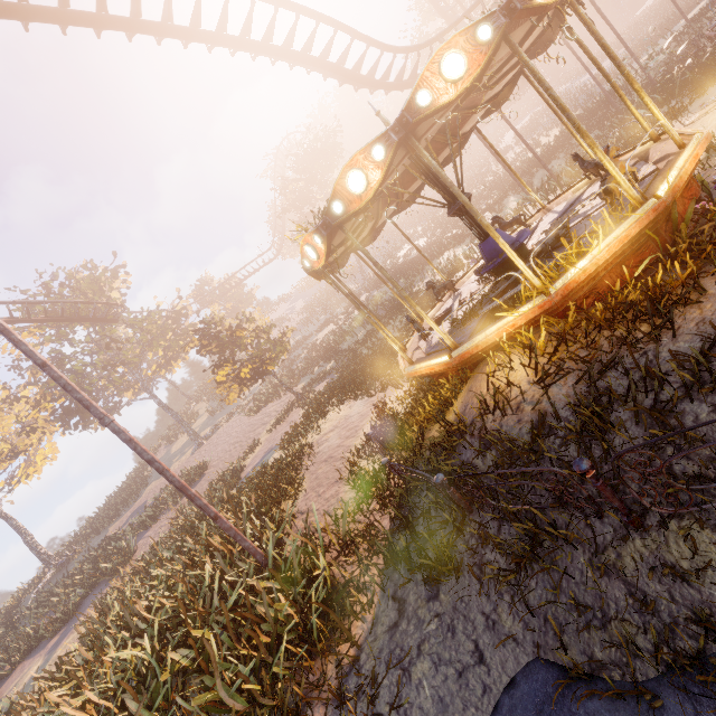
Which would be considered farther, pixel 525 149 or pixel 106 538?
pixel 525 149

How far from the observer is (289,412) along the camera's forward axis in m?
22.9

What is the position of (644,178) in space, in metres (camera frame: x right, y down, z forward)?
(5.52, -3.45, 6.89)

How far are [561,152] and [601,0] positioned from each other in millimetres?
62448

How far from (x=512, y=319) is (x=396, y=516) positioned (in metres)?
3.87

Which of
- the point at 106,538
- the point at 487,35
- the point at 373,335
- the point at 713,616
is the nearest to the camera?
the point at 713,616

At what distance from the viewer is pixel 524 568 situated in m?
4.12

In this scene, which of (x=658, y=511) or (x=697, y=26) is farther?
(x=697, y=26)

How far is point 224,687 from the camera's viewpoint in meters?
4.65

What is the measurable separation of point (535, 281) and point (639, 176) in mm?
3751

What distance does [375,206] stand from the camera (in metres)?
10.1

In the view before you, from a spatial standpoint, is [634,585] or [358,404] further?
[358,404]

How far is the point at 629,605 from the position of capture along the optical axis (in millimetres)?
3219

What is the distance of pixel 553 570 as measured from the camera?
3.87m

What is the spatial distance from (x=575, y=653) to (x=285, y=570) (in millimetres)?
4505

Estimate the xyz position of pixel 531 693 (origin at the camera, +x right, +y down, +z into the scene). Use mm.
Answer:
(1699, 3272, 3496)

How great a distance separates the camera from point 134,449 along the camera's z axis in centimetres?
640

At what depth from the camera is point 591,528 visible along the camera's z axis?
11.3 ft

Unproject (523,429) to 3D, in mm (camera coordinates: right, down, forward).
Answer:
(2220, 956, 4816)

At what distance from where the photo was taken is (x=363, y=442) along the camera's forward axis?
32.4 feet

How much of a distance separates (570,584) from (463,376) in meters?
4.15

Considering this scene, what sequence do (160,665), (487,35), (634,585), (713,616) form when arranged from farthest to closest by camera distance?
(160,665)
(487,35)
(634,585)
(713,616)

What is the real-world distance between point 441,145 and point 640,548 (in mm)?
10392
